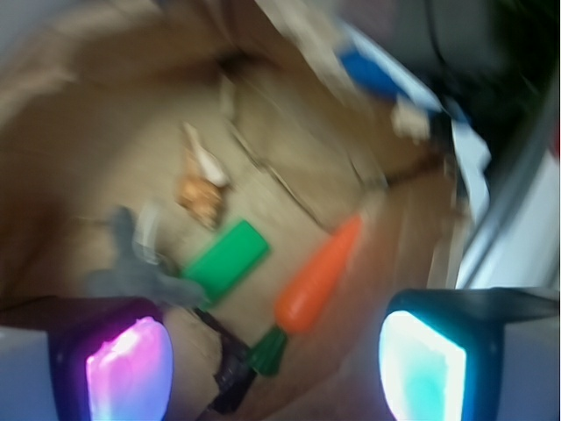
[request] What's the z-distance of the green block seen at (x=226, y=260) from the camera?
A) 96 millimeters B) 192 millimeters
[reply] B) 192 millimeters
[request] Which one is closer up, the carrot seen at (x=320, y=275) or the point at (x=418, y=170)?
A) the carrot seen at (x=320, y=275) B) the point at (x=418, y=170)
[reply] B) the point at (x=418, y=170)
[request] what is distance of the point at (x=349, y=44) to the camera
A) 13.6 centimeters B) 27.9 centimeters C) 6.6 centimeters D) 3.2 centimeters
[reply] A) 13.6 centimeters
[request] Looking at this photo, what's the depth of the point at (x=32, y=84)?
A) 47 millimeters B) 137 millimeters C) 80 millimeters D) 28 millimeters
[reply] B) 137 millimeters
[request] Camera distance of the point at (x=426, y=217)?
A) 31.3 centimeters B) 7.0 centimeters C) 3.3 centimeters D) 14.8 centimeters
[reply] D) 14.8 centimeters
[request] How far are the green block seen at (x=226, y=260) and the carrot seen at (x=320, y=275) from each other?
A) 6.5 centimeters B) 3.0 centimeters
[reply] A) 6.5 centimeters
